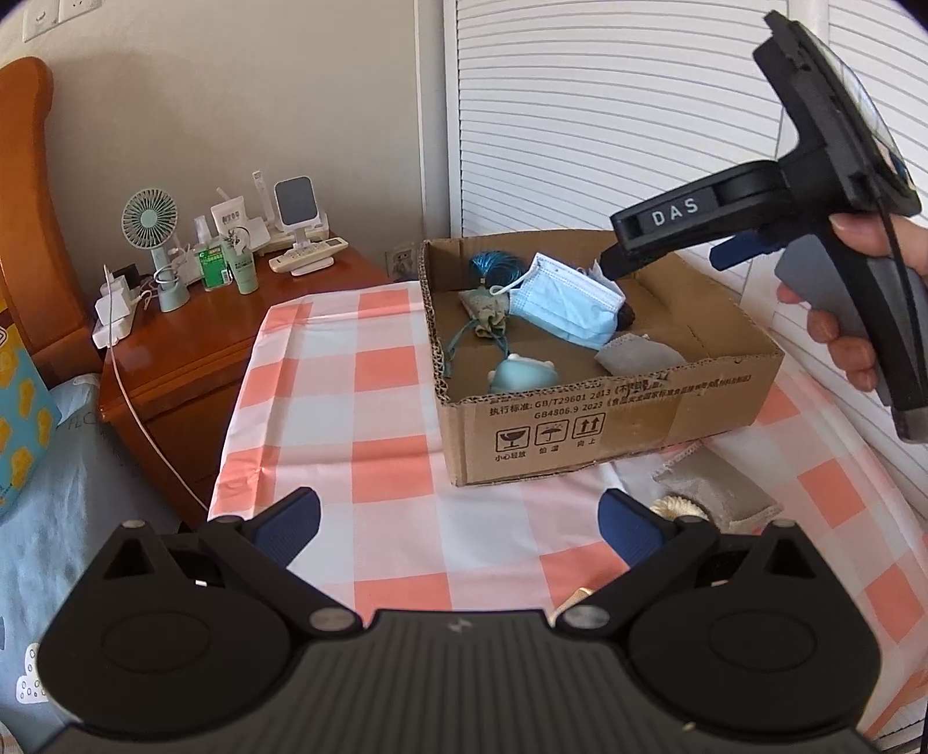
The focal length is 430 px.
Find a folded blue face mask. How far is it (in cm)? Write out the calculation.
Pixel: (566, 305)
Edges: (543, 330), (573, 268)
Size in the image = √((573 − 543)² + (330 − 268)²) = 69 px
Actual size ≈ 5.9 cm
Distance from the camera = focal length × actual size / size in the image = 430 × 5.9 / 69 = 36.8 cm
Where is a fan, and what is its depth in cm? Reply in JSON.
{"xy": [154, 244], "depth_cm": 55.1}
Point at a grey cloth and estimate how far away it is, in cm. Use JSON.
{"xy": [720, 482], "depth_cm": 25.1}
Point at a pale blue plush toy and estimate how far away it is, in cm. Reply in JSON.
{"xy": [522, 374], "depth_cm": 27.4}
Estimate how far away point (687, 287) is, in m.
0.371
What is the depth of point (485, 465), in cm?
26.6
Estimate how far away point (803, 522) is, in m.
0.230
